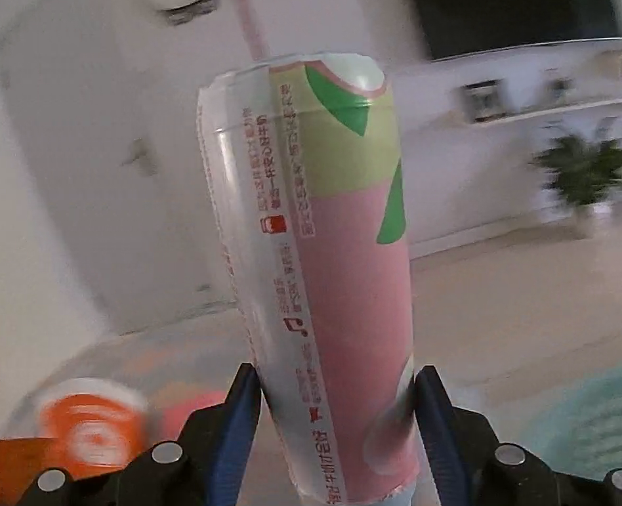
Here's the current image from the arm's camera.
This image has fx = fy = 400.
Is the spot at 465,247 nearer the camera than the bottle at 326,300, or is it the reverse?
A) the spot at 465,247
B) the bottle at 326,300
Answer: B
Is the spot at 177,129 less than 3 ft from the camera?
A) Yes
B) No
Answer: B
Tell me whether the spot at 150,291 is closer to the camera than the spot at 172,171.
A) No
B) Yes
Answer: A
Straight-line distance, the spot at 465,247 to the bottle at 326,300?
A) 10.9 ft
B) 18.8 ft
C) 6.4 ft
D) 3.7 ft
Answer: C
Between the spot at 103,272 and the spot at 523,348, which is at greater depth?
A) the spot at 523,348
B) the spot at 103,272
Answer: B
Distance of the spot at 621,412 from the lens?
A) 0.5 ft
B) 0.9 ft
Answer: B
